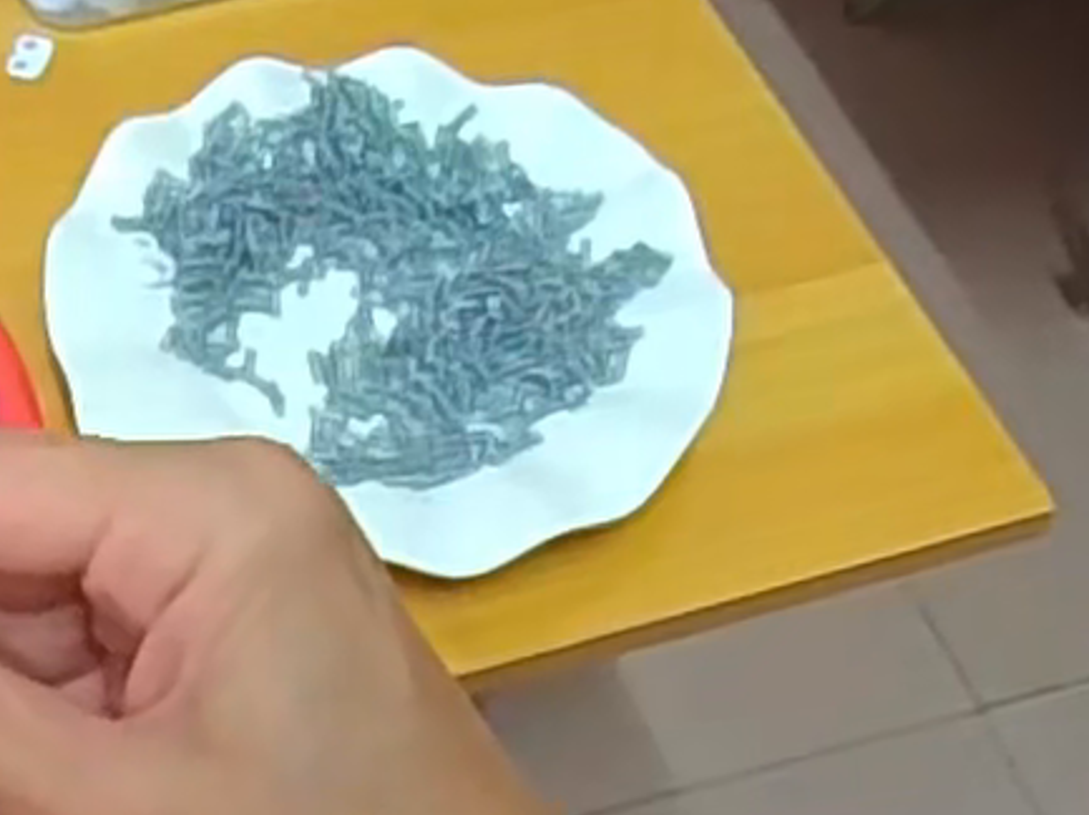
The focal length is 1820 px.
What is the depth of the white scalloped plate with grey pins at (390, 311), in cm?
51.6
